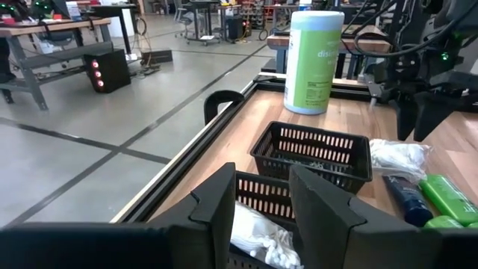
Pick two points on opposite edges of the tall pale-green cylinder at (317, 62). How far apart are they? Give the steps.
Real span ≈ 10.3 cm
Edges: (288, 59), (335, 64)
Apparent span = √((335 − 288)² + (64 − 59)²) = 47 px
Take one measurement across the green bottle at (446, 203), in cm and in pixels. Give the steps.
Real span ≈ 4.0 cm
Edges: (439, 211), (460, 190)
Apparent span = √((460 − 439)² + (211 − 190)²) = 30 px
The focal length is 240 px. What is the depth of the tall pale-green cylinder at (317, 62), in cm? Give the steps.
Depth = focal length × real span / apparent span = 240 × 10.3 / 47 = 52.6 cm
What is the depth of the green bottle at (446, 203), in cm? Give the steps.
Depth = focal length × real span / apparent span = 240 × 4.0 / 30 = 32.0 cm
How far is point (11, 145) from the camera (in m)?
2.155
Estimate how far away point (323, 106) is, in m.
0.572
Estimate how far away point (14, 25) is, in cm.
243.0
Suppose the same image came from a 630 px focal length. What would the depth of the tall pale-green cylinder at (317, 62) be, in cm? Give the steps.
Depth = focal length × real span / apparent span = 630 × 10.3 / 47 = 138.1 cm
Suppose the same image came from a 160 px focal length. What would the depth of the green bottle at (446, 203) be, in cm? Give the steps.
Depth = focal length × real span / apparent span = 160 × 4.0 / 30 = 21.3 cm
